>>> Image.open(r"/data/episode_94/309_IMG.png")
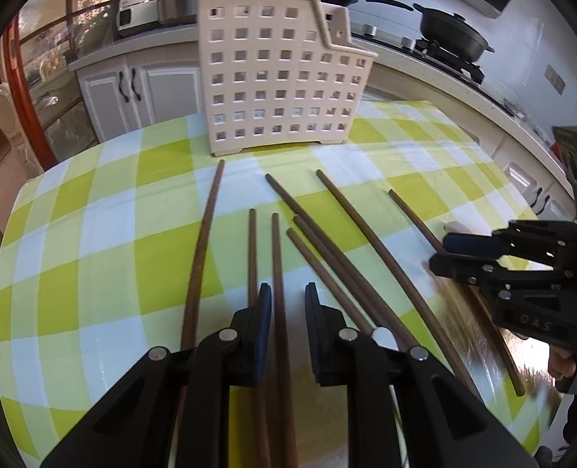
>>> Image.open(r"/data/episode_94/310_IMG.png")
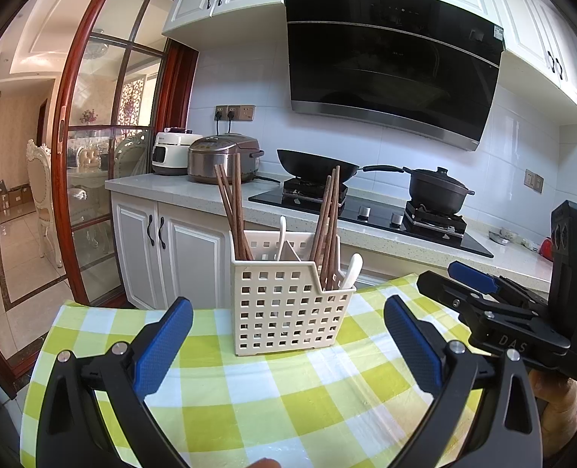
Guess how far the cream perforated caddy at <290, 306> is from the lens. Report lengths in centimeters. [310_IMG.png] 25.5
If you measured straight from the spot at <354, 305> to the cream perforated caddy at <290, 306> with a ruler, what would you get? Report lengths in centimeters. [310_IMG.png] 20.9
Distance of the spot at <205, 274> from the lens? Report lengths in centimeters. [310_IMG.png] 78.5
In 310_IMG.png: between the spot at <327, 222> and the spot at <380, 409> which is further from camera spot at <327, 222>
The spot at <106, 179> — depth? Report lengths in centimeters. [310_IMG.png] 96.6
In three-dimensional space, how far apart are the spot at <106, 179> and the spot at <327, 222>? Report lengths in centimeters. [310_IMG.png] 126.8
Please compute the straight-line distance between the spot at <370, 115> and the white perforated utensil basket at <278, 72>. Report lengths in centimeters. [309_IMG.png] 19.9
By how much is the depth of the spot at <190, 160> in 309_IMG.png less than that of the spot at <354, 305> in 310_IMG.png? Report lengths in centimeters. 21.9
